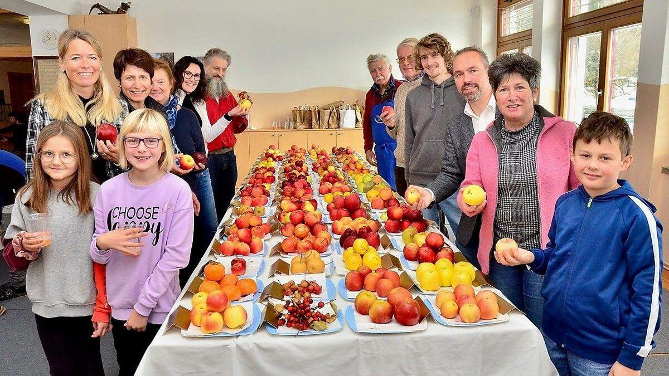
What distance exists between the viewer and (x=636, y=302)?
140 cm

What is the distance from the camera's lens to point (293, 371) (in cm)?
140

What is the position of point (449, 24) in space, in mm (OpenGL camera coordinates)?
(1689, 2408, -7367)

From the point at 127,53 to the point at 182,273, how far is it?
1381mm

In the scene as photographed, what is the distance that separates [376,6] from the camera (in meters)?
7.36

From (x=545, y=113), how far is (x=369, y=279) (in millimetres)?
969

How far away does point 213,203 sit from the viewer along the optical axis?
348 centimetres

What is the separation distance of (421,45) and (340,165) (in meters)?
1.58

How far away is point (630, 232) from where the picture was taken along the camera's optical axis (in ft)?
4.61

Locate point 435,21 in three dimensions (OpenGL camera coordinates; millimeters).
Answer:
(1494, 2461, -7379)

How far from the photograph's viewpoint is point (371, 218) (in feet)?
8.07

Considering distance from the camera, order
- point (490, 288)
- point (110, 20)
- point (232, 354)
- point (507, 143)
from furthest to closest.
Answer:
point (110, 20) > point (507, 143) > point (490, 288) > point (232, 354)

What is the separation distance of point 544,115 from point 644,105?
7.04 ft

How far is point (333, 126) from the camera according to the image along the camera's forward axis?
23.7 feet

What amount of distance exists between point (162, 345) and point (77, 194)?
2.49 ft

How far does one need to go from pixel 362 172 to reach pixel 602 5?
2.74m

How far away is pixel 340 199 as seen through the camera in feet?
8.38

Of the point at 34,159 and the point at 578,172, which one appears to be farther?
the point at 34,159

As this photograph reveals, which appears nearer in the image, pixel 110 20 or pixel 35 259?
pixel 35 259

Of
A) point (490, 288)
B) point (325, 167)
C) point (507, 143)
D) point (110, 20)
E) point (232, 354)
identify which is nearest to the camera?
point (232, 354)

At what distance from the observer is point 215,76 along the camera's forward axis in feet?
13.4

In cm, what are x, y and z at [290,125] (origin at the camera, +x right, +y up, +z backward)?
(-65, 93, -741)

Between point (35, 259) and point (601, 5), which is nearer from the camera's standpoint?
point (35, 259)
